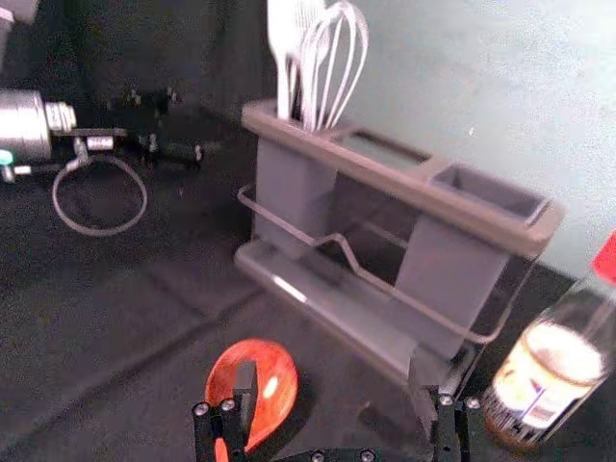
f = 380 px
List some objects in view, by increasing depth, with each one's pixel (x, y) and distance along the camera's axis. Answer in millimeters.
1. gray utensil holder: [471, 223], 213 mm
2. glass bottle: [569, 350], 214 mm
3. red spoon: [277, 376], 267 mm
4. white spatula: [280, 20], 287 mm
5. white whisk: [315, 117], 302 mm

